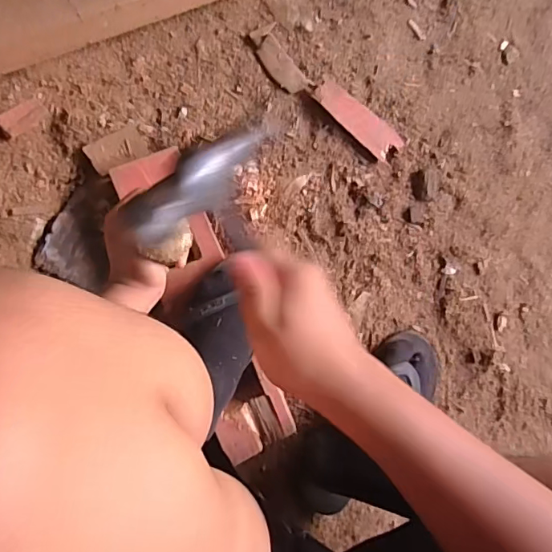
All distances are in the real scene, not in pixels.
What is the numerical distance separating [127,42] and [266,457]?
614mm

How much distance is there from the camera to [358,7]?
0.732 metres

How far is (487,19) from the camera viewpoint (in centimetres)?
79.5

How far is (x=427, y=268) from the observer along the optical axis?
0.751 meters

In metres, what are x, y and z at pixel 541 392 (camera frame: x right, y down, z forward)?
(0.405, 0.177, 0.767)

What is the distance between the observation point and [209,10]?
0.693m

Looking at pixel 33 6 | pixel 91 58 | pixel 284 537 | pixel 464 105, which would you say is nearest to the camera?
pixel 284 537

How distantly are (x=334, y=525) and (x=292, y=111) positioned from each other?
1.936 feet

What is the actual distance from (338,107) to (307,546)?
22.04 inches

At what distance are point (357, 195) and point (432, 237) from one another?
0.442 feet

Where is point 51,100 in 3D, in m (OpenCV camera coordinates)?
(-0.311, -0.244, 0.649)

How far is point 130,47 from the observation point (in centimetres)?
67.1

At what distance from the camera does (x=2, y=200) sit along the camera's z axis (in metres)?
0.631

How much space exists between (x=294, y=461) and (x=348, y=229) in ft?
1.104

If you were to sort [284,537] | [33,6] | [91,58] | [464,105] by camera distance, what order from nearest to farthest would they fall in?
[284,537] < [33,6] < [91,58] < [464,105]

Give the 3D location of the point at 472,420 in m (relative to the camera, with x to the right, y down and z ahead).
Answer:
(0.293, 0.214, 0.749)

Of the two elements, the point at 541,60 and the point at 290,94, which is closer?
the point at 290,94

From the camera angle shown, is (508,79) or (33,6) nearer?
(33,6)

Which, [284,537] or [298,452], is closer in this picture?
[284,537]

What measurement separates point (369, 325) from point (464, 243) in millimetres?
203

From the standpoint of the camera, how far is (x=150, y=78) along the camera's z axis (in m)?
0.677

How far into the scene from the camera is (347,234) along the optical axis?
0.728 metres

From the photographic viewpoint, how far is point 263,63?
69.9 cm
